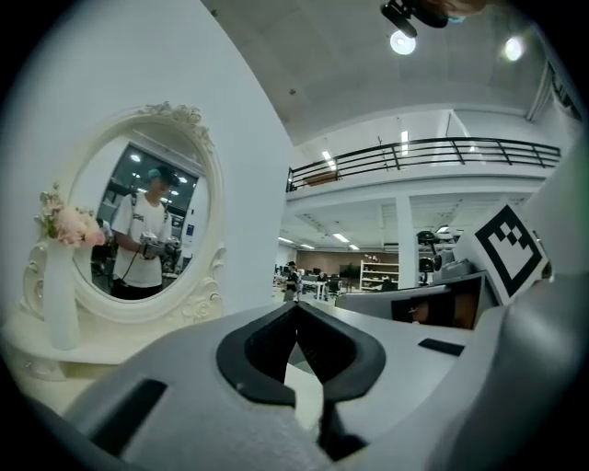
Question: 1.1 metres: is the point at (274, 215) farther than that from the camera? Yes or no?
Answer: no

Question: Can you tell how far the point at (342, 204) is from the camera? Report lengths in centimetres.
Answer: The point at (342, 204) sits 250.6 centimetres from the camera.

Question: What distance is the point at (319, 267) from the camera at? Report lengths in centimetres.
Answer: From the viewpoint of this photo, the point at (319, 267) is 569.8 centimetres away.

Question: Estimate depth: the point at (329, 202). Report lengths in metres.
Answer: Looking through the camera, the point at (329, 202) is about 2.591 metres away.

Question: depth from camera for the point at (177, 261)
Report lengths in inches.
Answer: The point at (177, 261) appears at a camera distance of 14.0 inches.

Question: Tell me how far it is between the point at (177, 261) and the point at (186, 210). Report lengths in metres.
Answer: A string stretched from the point at (177, 261) to the point at (186, 210) would measure 0.172 metres.

